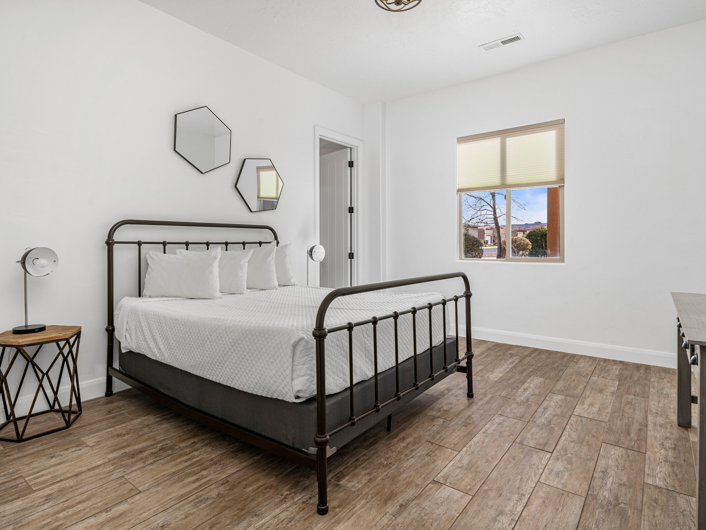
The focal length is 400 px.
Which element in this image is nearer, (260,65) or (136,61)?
(136,61)

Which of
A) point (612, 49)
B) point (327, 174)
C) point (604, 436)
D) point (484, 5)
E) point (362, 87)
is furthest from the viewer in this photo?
point (327, 174)

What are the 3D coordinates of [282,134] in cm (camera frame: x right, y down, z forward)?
(-69, -128, 397)

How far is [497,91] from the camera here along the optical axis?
397 centimetres

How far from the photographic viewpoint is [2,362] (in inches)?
91.9

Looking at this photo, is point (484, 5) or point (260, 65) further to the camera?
point (260, 65)

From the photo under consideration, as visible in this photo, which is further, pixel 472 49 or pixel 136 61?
pixel 472 49

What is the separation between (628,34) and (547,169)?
3.88 feet

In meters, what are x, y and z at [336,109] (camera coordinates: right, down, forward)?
(-0.18, -1.77, 4.56)

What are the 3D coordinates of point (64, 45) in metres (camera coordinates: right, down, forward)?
(-1.78, -1.36, 2.55)

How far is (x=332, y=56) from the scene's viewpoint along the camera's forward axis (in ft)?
12.0

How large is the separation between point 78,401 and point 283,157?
2606 mm

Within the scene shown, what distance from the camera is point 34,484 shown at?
176 cm

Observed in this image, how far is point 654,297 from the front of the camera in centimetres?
320

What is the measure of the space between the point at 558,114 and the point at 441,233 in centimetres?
159

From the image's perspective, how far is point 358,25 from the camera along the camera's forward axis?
10.2ft

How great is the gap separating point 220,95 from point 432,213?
7.95ft

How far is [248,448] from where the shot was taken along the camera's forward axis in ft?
6.60

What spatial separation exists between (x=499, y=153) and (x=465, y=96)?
2.42 ft

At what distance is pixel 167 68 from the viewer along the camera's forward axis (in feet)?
10.1

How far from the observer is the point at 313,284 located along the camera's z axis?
14.1 ft

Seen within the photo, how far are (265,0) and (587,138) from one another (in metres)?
2.85

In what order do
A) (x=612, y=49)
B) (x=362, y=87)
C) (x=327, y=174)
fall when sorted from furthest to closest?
1. (x=327, y=174)
2. (x=362, y=87)
3. (x=612, y=49)
